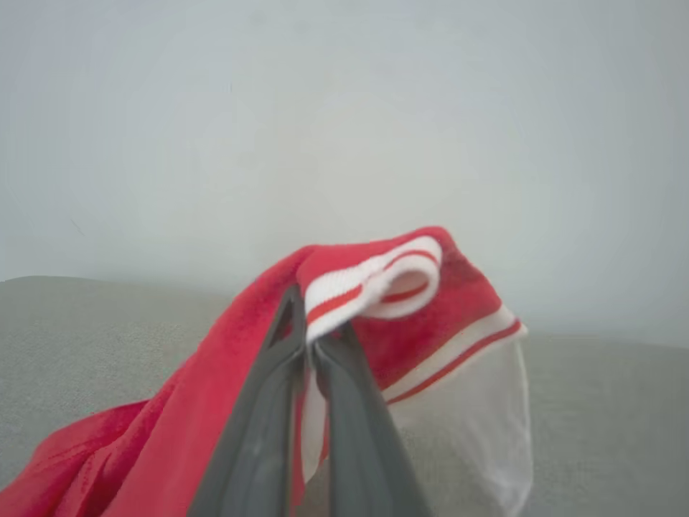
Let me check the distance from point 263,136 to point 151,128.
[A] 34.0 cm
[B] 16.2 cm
B
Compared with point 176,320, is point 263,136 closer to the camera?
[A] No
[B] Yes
A
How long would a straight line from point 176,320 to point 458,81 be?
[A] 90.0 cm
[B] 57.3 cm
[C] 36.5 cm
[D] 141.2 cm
C
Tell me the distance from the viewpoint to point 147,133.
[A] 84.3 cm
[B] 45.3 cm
B
